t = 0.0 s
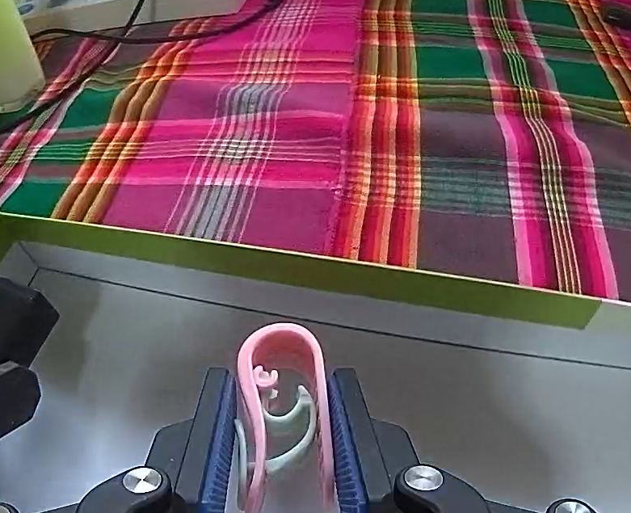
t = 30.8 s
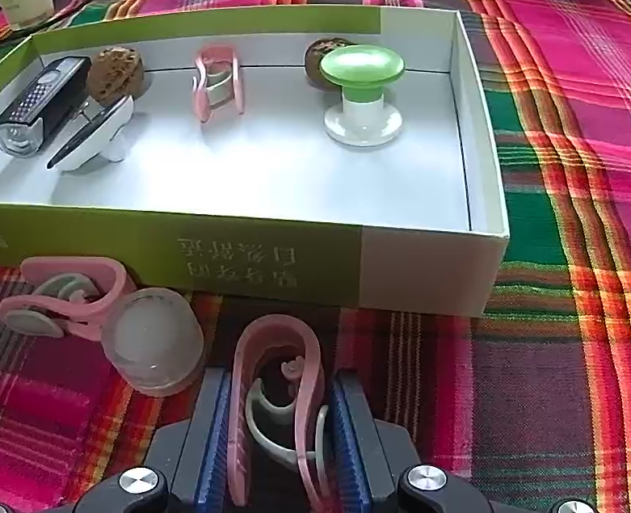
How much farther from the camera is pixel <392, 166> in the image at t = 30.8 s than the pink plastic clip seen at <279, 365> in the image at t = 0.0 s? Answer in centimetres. 6.1 cm
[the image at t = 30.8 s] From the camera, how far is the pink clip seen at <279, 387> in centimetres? 12.2 cm
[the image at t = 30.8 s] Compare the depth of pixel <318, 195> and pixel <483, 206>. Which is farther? pixel <318, 195>
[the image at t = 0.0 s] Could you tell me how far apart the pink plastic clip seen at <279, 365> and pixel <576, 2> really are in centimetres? 32.9 cm
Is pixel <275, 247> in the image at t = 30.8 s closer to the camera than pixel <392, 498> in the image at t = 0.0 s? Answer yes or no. no
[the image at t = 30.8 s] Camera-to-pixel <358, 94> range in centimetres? 18.5 cm
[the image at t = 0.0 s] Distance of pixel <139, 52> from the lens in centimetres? 28.3 cm
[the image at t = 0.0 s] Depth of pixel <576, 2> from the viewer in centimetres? 28.6 cm
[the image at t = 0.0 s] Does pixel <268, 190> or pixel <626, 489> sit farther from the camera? pixel <268, 190>
